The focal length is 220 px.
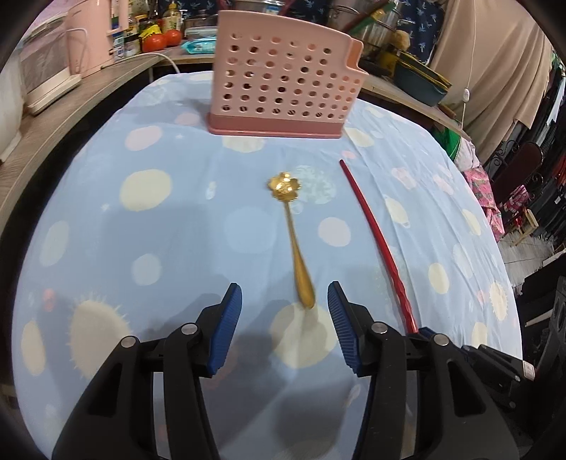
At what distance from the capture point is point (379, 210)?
0.690 feet

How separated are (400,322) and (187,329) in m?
0.156

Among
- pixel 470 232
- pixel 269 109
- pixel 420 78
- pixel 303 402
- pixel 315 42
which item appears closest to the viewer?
pixel 303 402

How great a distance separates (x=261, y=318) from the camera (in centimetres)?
13.2

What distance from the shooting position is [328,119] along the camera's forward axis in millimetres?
252

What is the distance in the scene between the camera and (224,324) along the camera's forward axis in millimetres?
86

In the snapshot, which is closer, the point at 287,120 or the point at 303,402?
the point at 303,402

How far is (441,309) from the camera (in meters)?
0.160

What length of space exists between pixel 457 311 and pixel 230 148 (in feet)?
0.979

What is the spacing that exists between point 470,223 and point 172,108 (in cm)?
48.0

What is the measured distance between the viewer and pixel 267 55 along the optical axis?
0.161 metres

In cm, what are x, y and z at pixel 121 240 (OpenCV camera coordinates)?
(-12.7, 0.9, 13.6)

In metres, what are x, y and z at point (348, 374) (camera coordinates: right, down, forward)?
(0.044, 0.099, 0.120)

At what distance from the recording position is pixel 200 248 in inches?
5.89

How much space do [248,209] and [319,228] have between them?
0.062 meters

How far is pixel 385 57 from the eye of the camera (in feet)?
2.103

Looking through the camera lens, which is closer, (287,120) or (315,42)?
(315,42)
